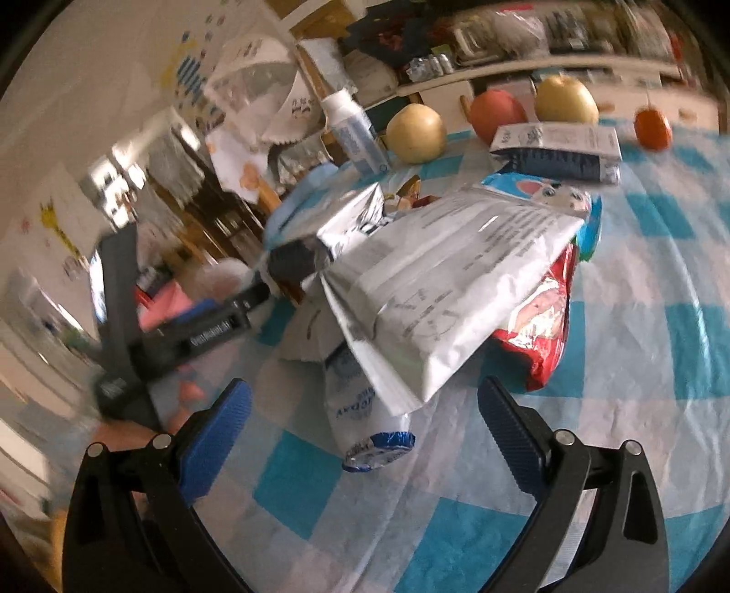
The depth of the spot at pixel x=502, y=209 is 12.0 cm.
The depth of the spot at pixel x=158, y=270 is 254.8 cm.
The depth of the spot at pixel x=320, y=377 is 18.0 cm.
